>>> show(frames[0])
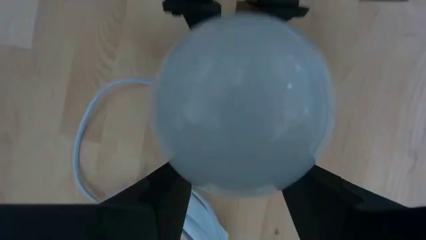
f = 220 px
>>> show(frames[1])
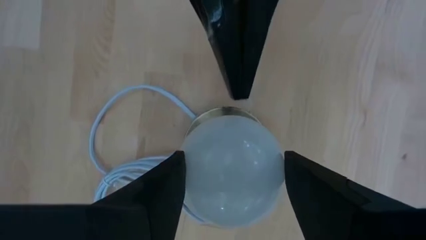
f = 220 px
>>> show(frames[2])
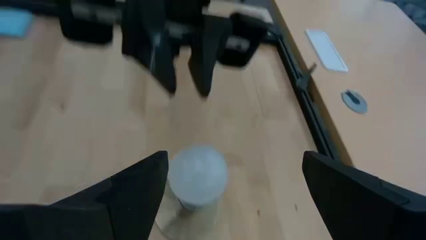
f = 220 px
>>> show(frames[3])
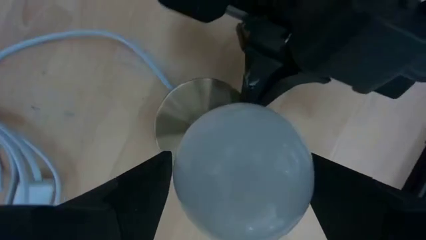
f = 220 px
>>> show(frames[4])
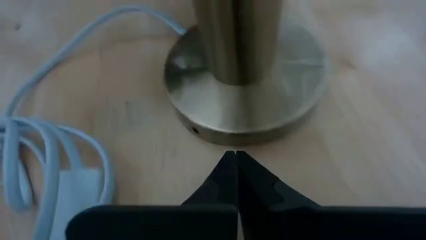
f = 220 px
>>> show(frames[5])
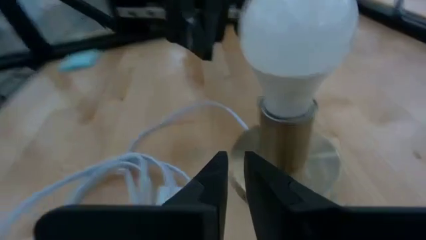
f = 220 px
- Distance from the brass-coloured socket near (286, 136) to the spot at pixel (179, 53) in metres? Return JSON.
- {"answer_m": 0.364}
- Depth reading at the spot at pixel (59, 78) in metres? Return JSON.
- {"answer_m": 0.457}
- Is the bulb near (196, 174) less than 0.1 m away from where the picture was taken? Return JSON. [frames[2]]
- {"answer": false}
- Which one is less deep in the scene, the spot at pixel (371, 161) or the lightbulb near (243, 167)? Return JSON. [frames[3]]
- {"answer": "lightbulb near (243, 167)"}
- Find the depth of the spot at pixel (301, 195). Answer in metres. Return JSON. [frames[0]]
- {"answer_m": 0.083}
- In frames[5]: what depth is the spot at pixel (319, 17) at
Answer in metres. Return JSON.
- {"answer_m": 0.099}
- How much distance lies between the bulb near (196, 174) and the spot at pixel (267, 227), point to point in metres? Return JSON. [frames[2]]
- {"answer_m": 0.199}
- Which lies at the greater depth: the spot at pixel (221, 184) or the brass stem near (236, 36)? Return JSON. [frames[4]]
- {"answer": "brass stem near (236, 36)"}
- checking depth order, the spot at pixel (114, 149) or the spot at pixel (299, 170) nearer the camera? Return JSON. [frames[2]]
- {"answer": "spot at pixel (114, 149)"}
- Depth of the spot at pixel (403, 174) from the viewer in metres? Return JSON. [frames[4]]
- {"answer_m": 0.103}
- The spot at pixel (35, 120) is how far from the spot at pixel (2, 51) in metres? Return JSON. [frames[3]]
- {"answer_m": 0.062}
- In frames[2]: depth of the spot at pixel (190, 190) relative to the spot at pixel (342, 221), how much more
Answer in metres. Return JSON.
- {"answer_m": 0.127}
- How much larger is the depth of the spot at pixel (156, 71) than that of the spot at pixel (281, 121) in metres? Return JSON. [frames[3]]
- {"answer_m": 0.113}
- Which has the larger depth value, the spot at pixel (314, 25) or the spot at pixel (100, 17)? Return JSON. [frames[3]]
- {"answer": "spot at pixel (100, 17)"}
